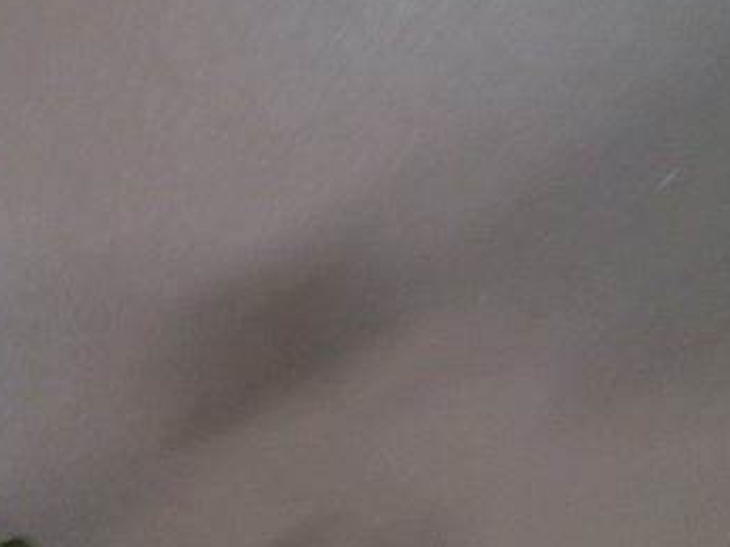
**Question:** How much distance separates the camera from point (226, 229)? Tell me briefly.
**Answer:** The camera is 205 millimeters from point (226, 229).

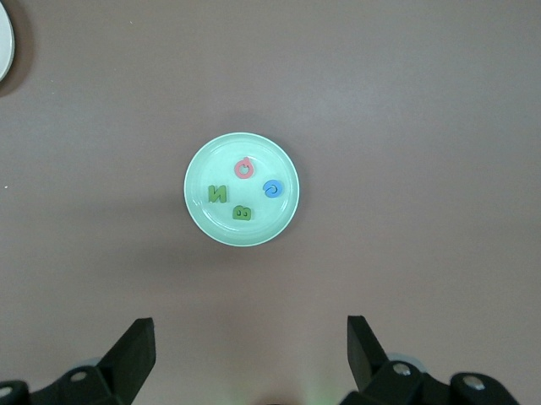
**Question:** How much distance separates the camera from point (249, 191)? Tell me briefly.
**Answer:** The camera is 582 millimeters from point (249, 191).

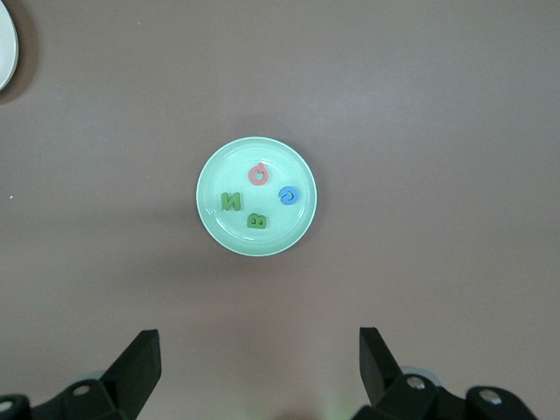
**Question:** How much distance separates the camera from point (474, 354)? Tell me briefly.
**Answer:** The camera is 623 millimeters from point (474, 354).

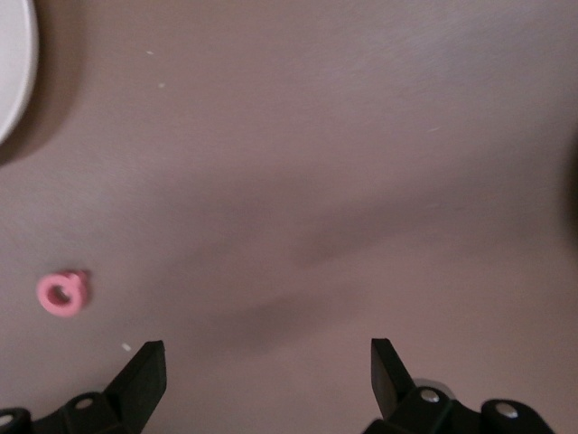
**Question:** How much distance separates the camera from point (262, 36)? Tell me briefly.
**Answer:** The camera is 213 millimeters from point (262, 36).

